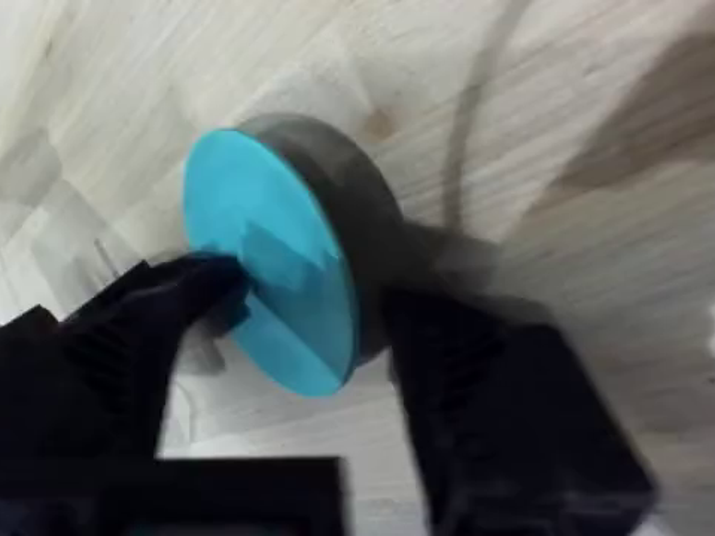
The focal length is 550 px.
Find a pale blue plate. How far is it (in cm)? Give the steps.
Pixel: (253, 215)
Endpoints: (214, 131), (332, 392)
Apparent span = √((332 - 214)² + (392 - 131)²) = 286 px
Real span ≈ 11.0 cm
Distance from the camera = focal length × real span / apparent span = 550 × 11.0 / 286 = 21.2 cm
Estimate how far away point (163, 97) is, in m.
0.26
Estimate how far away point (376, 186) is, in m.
0.20
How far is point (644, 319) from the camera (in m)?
0.16
